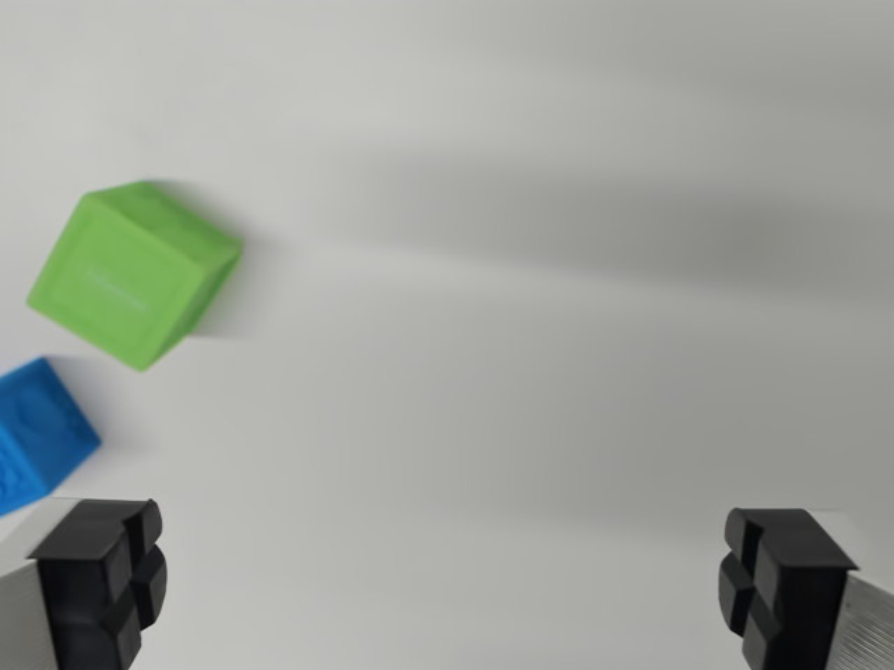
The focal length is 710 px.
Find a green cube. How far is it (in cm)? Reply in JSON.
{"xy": [132, 275], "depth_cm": 28.2}
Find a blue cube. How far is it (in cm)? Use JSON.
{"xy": [48, 438], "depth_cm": 32.6}
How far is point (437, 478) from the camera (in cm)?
36.7
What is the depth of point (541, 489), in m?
0.369
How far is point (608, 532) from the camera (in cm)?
37.7
